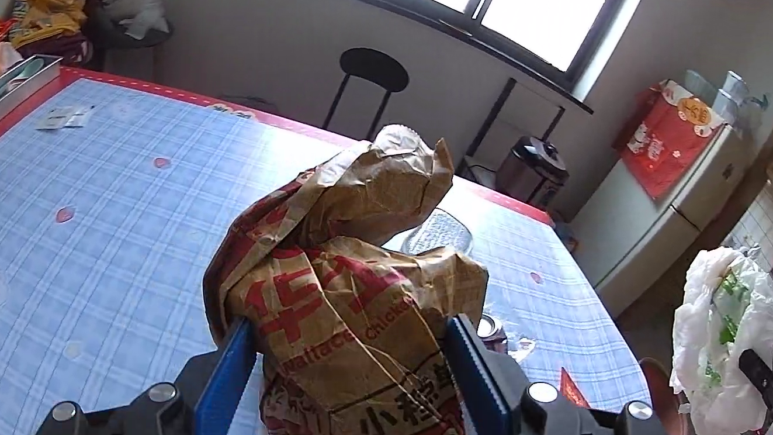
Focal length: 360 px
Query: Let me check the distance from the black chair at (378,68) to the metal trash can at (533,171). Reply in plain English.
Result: 71.0 centimetres
